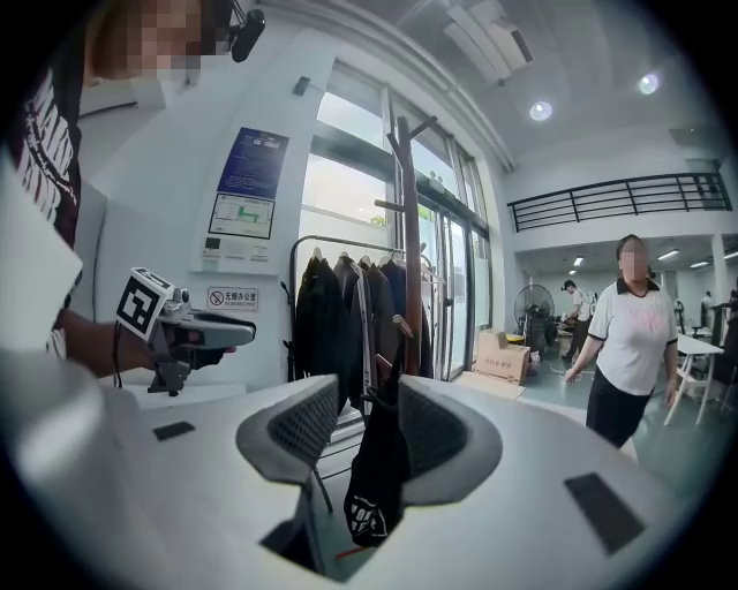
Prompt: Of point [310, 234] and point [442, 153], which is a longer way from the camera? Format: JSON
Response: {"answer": "point [442, 153]"}

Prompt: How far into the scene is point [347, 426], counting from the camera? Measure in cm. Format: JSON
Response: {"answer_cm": 130}

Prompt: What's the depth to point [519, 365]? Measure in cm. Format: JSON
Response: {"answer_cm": 181}

